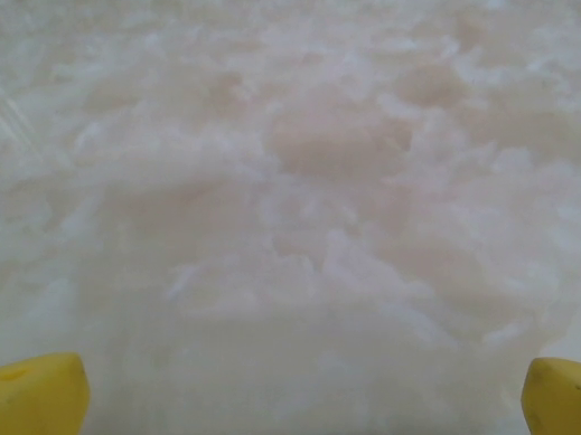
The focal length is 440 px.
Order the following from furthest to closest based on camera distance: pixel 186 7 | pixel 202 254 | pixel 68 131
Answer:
pixel 186 7 → pixel 68 131 → pixel 202 254

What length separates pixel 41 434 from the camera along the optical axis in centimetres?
8.1

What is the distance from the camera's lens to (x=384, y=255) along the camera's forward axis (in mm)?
169

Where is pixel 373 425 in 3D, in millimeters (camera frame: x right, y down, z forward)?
(26, 64, 134)

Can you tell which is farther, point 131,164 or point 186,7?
point 186,7

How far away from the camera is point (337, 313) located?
0.514ft

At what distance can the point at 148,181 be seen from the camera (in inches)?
7.91

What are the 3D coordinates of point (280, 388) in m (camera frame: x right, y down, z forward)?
(-0.003, 0.056, 0.143)

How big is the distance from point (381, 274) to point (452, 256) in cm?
2.9

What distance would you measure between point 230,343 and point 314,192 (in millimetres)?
73

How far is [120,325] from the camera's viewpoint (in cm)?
16.0

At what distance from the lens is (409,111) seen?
218 millimetres

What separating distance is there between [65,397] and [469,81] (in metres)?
0.23

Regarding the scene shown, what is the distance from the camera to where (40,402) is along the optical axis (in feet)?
0.26

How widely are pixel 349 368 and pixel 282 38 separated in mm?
199

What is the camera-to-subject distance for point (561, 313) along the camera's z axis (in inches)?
5.91

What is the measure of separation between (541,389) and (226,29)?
258 millimetres

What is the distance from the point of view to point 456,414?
134 mm

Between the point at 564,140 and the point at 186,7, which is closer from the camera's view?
the point at 564,140

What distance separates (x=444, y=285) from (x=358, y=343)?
0.129 feet

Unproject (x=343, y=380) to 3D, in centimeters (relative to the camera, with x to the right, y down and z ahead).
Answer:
(1.7, 5.3, 14.3)

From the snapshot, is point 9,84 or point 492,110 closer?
point 492,110

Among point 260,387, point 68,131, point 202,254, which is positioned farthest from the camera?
point 68,131
